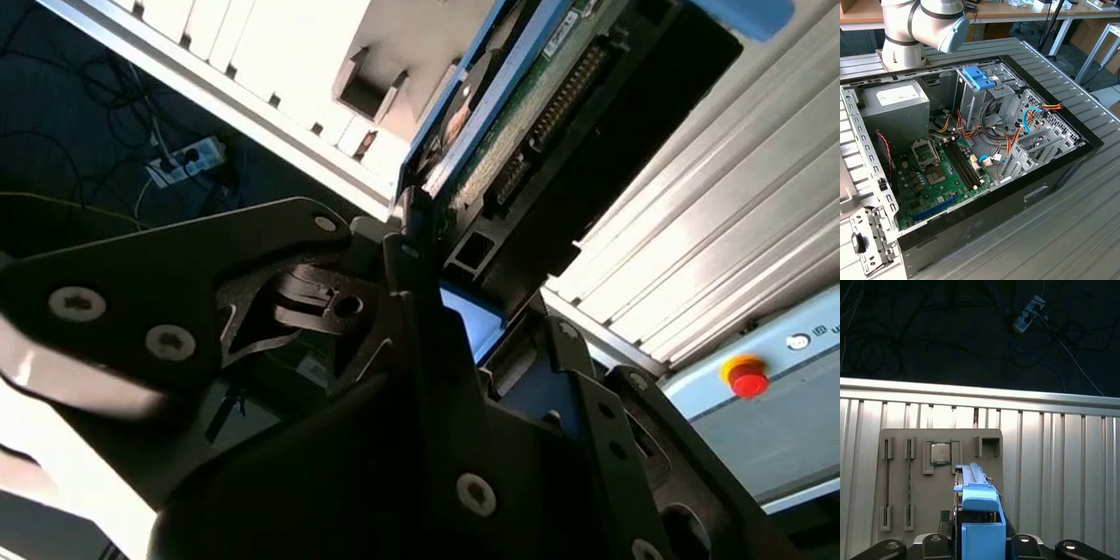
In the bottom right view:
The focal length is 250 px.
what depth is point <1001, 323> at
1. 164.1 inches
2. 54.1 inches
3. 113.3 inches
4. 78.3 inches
2. 54.1 inches
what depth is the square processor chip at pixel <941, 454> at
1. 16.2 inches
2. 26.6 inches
1. 16.2 inches
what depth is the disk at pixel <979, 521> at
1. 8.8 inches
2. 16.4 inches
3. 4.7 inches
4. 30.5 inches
3. 4.7 inches
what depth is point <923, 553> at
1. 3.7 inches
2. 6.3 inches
1. 3.7 inches
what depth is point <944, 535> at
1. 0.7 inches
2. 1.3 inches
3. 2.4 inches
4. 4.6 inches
4. 4.6 inches
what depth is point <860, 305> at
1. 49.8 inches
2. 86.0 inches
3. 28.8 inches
1. 49.8 inches
